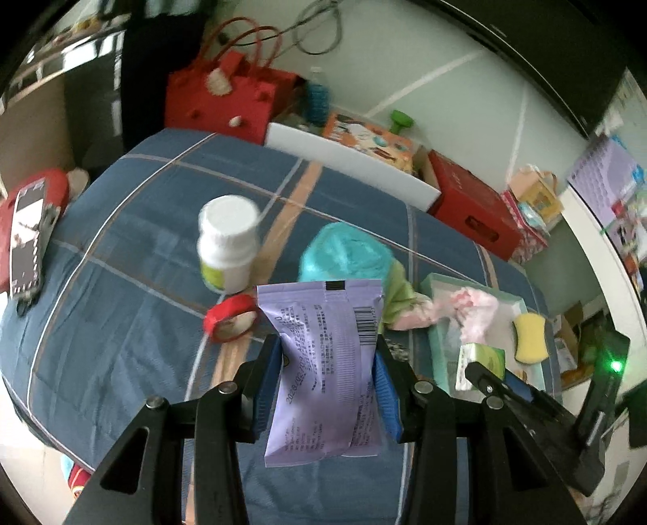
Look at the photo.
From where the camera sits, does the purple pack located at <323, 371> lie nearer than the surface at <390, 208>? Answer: Yes.
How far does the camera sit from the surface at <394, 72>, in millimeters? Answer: 535 mm.
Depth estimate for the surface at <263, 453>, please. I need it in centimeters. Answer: 18.4 cm.
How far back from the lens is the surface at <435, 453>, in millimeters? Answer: 46 mm.
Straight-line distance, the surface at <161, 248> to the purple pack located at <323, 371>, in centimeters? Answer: 26.1 cm.
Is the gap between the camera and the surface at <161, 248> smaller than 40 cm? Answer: Yes.
